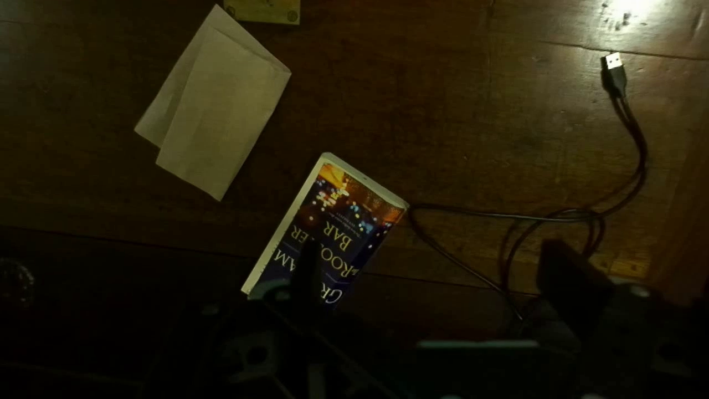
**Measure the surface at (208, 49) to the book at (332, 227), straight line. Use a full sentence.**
From the surface at (208, 49) to the book at (332, 227) it is 0.224 meters.

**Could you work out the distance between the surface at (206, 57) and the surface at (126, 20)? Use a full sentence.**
The Euclidean distance from the surface at (206, 57) to the surface at (126, 20) measures 0.095 meters.

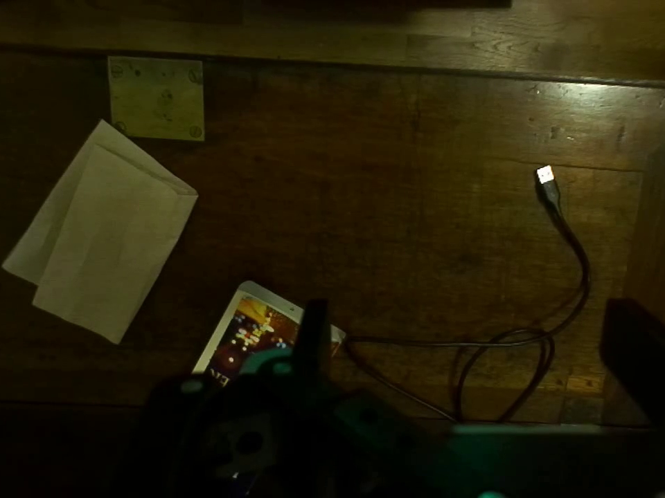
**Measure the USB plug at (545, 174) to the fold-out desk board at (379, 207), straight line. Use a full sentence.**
From the USB plug at (545, 174) to the fold-out desk board at (379, 207) it is 0.148 meters.

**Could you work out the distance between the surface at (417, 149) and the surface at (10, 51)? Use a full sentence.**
The Euclidean distance from the surface at (417, 149) to the surface at (10, 51) measures 0.347 meters.

